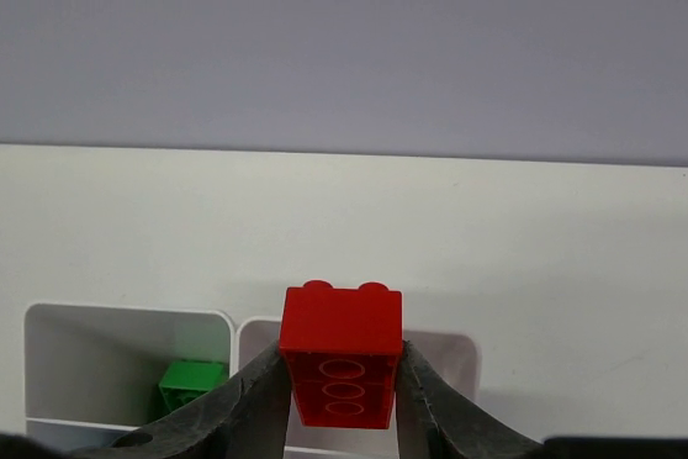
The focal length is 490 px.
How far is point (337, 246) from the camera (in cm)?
35.2
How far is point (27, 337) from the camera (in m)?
0.208
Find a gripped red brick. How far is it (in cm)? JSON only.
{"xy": [340, 355], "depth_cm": 12.9}
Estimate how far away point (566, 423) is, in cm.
29.7
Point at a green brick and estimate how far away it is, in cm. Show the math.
Location: (190, 386)
Opposite edges: (159, 393), (218, 361)
Size in pixels = √((218 - 159)² + (393 - 361)²) = 67 px
True size ≈ 3.6 cm
Depth = focal length × true size / size in pixels = 490 × 3.6 / 67 = 26.3 cm
